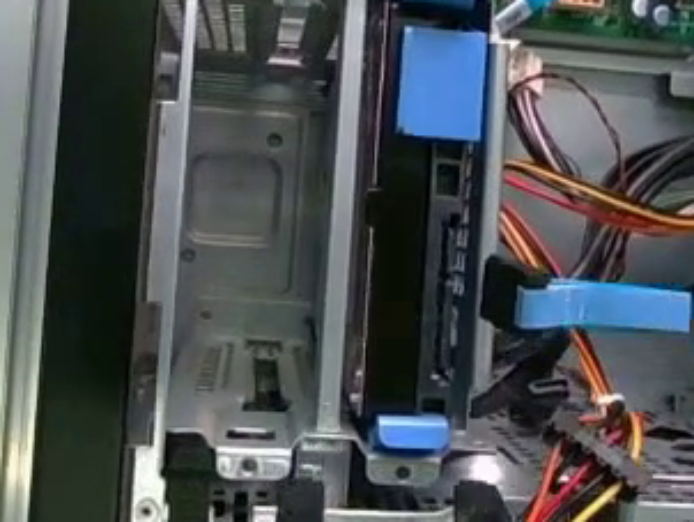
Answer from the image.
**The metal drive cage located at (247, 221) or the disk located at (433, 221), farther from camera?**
The metal drive cage lies farther out.

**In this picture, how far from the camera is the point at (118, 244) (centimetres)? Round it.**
It's roughly 19 cm from the lens.

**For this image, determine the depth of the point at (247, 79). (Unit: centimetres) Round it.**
It's 36 cm away.

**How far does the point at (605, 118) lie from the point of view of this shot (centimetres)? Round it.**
It's 37 cm away.

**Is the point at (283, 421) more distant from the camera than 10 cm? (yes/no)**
Yes

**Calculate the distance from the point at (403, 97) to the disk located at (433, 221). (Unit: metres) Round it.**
Straight line: 0.03 m.

